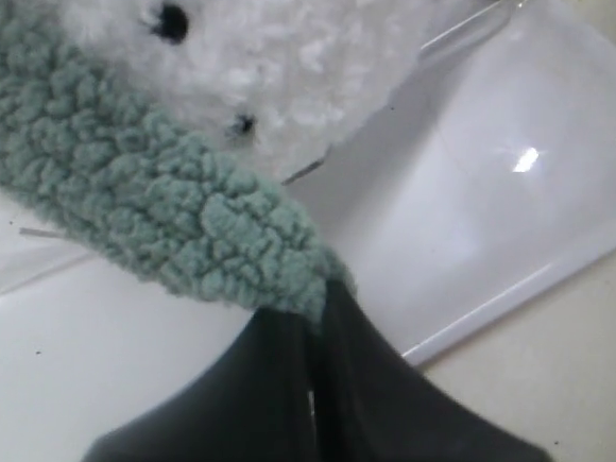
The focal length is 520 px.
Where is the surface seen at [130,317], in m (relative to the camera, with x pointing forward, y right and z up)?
(0.181, -0.060, -0.029)

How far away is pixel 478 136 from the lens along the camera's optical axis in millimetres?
170

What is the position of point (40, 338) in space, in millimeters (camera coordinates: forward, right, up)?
(187, -93, -37)

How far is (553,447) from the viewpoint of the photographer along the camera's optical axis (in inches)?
5.24

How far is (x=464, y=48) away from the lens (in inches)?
7.20

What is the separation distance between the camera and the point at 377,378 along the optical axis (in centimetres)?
7.6

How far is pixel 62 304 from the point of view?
0.624 feet

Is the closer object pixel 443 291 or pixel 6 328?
pixel 443 291

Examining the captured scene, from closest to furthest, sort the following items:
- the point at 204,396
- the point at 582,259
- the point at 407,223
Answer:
the point at 204,396
the point at 582,259
the point at 407,223

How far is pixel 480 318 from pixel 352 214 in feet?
0.168

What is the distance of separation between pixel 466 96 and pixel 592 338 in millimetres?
86

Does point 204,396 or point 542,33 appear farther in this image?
point 542,33

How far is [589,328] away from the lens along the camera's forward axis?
0.140 meters

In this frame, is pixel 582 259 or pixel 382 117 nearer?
pixel 582 259

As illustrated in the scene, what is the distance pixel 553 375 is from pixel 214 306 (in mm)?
102

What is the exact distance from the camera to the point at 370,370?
0.079 meters

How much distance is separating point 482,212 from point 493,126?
0.103 feet

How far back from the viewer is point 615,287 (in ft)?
0.467

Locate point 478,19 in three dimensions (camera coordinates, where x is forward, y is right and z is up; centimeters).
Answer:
(18.4, 6.1, 7.6)

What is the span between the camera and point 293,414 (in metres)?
0.065

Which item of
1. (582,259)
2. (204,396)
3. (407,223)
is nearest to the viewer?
(204,396)

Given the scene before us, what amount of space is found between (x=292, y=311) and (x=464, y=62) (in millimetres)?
126

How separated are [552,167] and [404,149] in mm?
46
